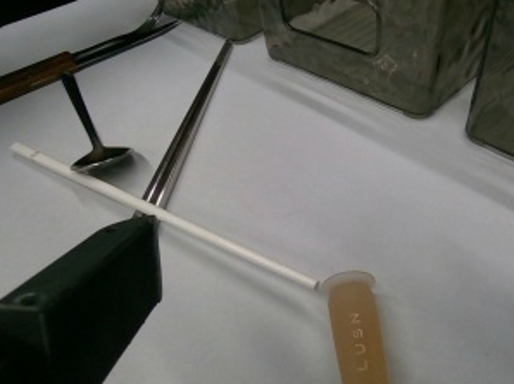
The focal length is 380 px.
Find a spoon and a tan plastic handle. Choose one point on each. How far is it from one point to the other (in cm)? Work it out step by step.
Spoon: at (104, 155), depth ≈ 23.1 cm
Tan plastic handle: at (351, 298), depth ≈ 14.0 cm
Offset across the image ≈ 15.4 cm
Depth offset = 23.1 - 14.0 = 9.1 cm
Straight-line distance = √(offset across the image² + depth offset²) = √(15.4² + 9.1²) = 17.9 cm
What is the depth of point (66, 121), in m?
0.282
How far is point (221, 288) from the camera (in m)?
0.167
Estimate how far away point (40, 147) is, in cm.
26.3
